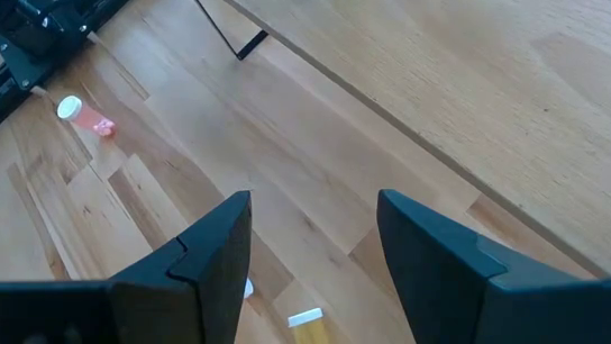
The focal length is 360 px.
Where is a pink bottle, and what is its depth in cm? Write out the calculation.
Pixel: (74, 111)
Opposite edges: (59, 103), (114, 130)
Apparent span = √((114 - 59)² + (130 - 103)²) = 61 px
True span ≈ 6.6 cm
Distance = focal length × true span / apparent span = 360 × 6.6 / 61 = 39.0 cm
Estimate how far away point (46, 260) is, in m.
0.390
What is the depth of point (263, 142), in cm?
36.6
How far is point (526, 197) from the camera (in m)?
0.147
